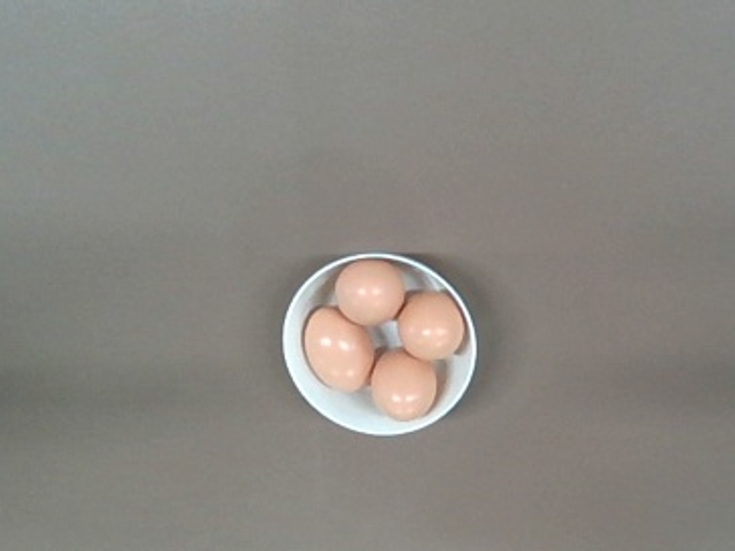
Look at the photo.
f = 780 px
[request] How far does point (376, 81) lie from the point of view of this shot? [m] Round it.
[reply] The camera is 0.48 meters from point (376, 81).
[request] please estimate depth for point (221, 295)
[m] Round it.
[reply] It's roughly 0.54 meters from the lens.
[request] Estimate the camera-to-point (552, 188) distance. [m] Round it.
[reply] Depth: 0.48 meters.
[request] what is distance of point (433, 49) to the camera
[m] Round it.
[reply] Maybe 0.47 meters.
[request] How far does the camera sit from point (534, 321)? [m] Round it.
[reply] 0.51 meters or so.
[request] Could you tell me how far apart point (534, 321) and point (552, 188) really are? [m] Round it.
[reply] Estimated: 0.09 meters.
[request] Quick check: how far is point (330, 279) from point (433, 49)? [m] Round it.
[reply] Approximately 0.15 meters.
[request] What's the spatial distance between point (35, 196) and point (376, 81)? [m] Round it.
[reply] My estimate is 0.23 meters.
